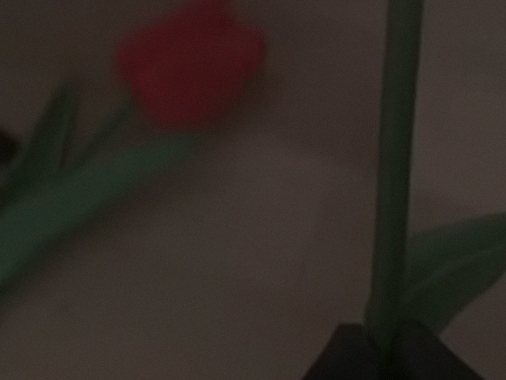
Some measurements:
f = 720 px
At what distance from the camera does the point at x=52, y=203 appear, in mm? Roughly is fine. Looks like 244 mm.
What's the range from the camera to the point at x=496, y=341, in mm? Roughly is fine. Maybe 219 mm.
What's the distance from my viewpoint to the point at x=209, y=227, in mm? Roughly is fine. Maybe 240 mm.
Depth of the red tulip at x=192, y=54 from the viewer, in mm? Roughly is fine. Roughly 222 mm from the viewpoint.
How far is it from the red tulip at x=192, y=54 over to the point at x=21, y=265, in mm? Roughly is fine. Best guess: 90 mm.
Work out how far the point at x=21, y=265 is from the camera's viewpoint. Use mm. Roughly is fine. Close to 243 mm.
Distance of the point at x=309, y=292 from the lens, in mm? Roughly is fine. Approximately 231 mm.
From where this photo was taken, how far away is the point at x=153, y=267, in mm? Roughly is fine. The depth is 239 mm.
